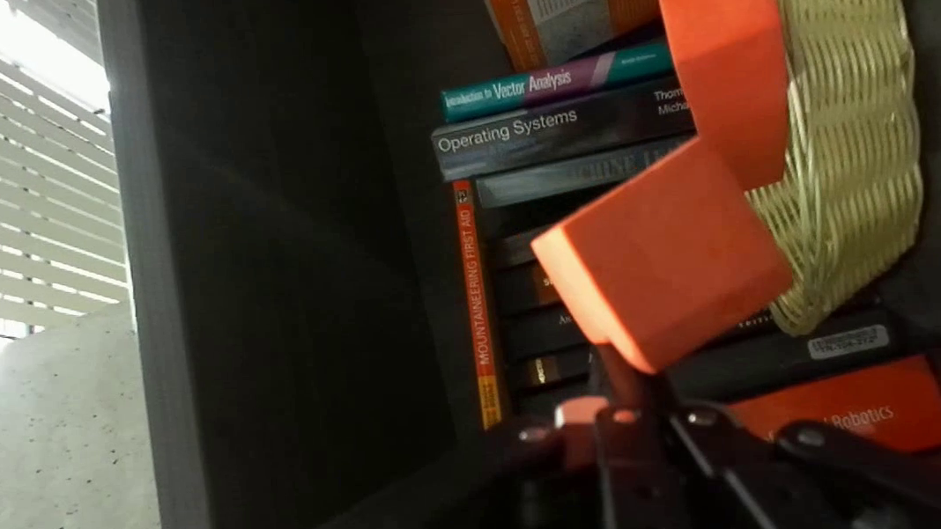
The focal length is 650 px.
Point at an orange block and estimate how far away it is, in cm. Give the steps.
Location: (723, 32)
Opposite edges: (686, 98), (787, 79)
Apparent size = sqrt((787 - 686)^2 + (98 - 79)^2) = 103 px
Actual size: about 3.8 cm
Distance from the camera = focal length * actual size / apparent size = 650 * 3.8 / 103 = 24.0 cm
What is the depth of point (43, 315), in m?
3.44
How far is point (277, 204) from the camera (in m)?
0.40
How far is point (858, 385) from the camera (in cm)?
36.2
